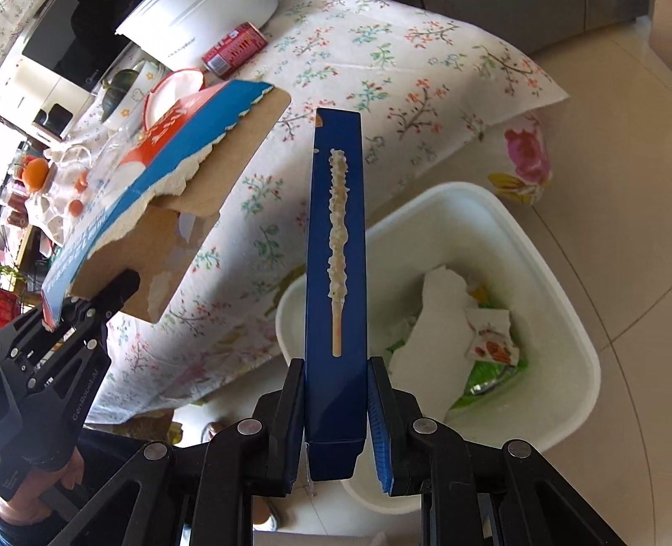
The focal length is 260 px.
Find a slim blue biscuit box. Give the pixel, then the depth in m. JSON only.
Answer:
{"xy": [337, 251], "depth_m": 0.120}

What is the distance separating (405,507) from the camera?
0.16 meters

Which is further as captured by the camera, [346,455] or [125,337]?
[125,337]

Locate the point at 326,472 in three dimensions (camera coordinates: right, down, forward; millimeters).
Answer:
(-5, 86, 105)

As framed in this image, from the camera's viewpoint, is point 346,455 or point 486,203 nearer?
point 346,455

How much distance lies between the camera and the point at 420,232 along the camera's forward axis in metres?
0.26

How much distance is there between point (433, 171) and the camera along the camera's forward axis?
0.24m

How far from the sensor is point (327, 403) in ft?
0.33

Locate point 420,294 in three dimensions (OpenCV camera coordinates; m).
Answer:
(0.108, 0.021, 0.361)

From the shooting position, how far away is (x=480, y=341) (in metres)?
0.31

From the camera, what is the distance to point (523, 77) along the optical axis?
170 millimetres

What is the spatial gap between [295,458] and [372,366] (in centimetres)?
4.6

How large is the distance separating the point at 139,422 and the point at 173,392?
0.501 feet

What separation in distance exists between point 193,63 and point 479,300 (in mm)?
546

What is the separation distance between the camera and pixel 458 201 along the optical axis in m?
0.22

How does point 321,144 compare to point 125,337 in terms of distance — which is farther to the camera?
point 125,337

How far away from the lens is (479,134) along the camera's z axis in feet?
0.72

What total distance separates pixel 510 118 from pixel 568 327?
195 mm

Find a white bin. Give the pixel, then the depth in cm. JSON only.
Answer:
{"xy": [525, 260], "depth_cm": 19.0}
